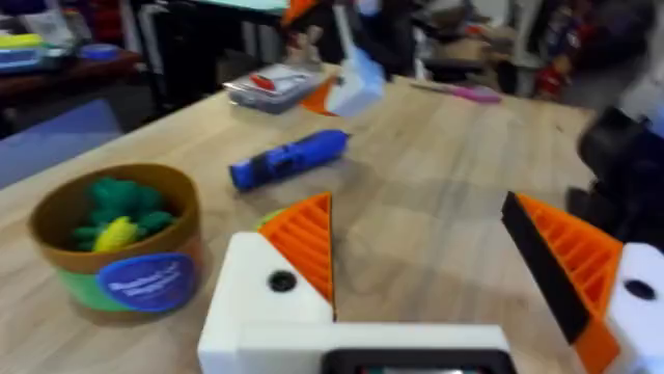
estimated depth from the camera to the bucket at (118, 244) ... 0.304 meters
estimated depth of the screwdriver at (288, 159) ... 0.545 meters
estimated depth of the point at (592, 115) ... 0.797 meters
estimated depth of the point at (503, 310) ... 0.371 meters
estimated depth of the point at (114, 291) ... 0.311 meters
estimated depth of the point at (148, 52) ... 2.417 meters
